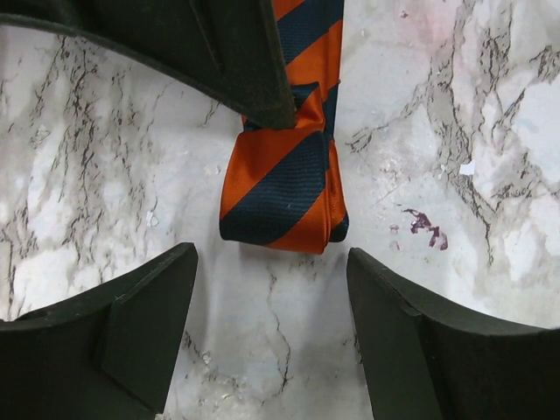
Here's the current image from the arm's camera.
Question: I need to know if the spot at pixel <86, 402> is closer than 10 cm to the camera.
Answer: Yes.

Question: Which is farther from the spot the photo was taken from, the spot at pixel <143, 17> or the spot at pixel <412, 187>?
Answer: The spot at pixel <412, 187>.

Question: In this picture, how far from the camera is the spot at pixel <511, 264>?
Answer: 15.2 cm.

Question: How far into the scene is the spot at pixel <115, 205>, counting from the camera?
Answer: 15.8 cm.

